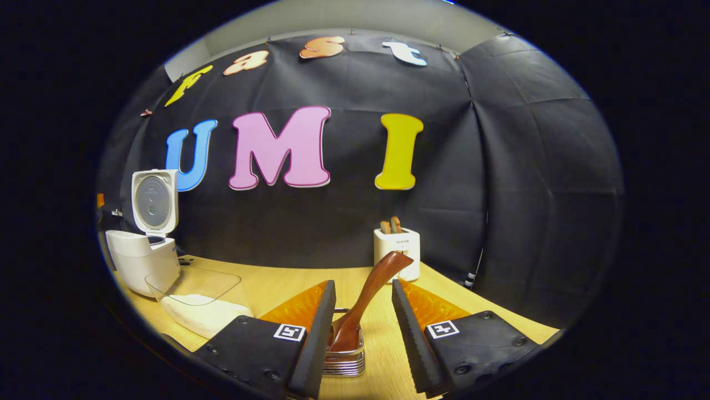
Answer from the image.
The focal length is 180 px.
Quick one: depth of the surface at (x=255, y=264)?
Answer: About 58.4 centimeters
Is the surface at (x=453, y=169) or is the table near (x=471, y=299) the farther one from the camera?
Answer: The surface at (x=453, y=169)
In three-dimensional space, how far apart are the surface at (x=453, y=169) and the table near (x=471, y=299)?
Answer: About 49.9 centimeters
What's the range from the camera to the surface at (x=382, y=143)?
Answer: About 55.2 centimeters
Please compute the straight-line distance between the surface at (x=380, y=322) and the surface at (x=381, y=291).
Answer: About 14.1 centimeters
Kindly provide the distance between the surface at (x=382, y=143) and the surface at (x=247, y=220).
Answer: About 54.9 centimeters
Which is farther away in this picture, the surface at (x=247, y=220) or the surface at (x=381, y=291)?
Answer: The surface at (x=247, y=220)
